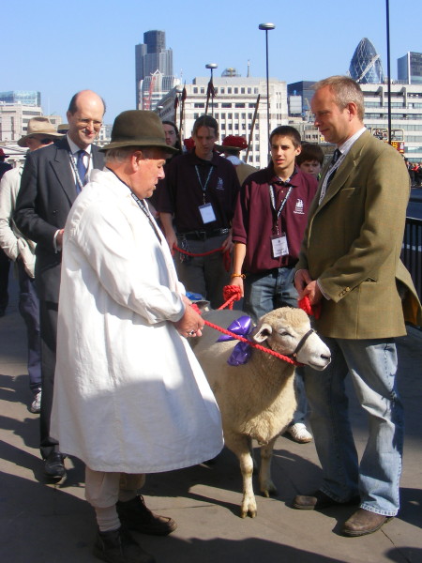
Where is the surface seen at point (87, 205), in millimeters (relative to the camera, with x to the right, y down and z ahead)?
(-560, -343, 3098)

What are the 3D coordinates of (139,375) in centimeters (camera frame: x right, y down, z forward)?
(-32, 42, 305)

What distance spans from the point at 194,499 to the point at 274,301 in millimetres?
1645

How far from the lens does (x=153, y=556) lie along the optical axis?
3355 millimetres

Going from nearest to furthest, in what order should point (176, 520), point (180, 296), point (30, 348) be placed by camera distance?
point (180, 296) → point (176, 520) → point (30, 348)

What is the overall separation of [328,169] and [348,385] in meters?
3.03

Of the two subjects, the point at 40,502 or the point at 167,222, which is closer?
the point at 40,502

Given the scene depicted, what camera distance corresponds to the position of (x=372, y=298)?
357cm

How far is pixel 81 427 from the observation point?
3127mm

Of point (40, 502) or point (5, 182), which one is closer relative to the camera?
point (40, 502)

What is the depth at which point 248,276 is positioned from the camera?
5.17 meters

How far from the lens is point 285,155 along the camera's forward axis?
4930 mm

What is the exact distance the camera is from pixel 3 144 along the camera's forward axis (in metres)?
63.5

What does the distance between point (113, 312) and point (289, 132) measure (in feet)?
8.12

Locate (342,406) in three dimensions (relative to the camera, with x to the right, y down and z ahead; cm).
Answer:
(77, 73, 400)

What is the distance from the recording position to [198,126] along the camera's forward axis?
20.5 ft

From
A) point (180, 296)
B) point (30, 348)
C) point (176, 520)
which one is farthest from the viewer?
point (30, 348)

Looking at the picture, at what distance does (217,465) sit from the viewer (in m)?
4.73

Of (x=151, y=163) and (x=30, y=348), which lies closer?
(x=151, y=163)

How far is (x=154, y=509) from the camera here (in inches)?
156

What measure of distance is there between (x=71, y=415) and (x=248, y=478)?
4.12ft

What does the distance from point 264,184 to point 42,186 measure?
161 centimetres

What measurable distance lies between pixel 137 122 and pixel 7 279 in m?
7.70
